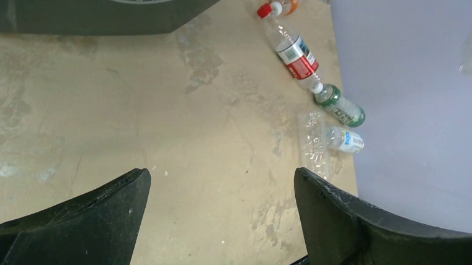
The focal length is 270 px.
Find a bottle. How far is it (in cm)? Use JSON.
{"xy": [330, 99], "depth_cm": 68.2}
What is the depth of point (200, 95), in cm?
48.4
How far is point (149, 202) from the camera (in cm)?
39.8
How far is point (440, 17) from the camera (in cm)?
68.3
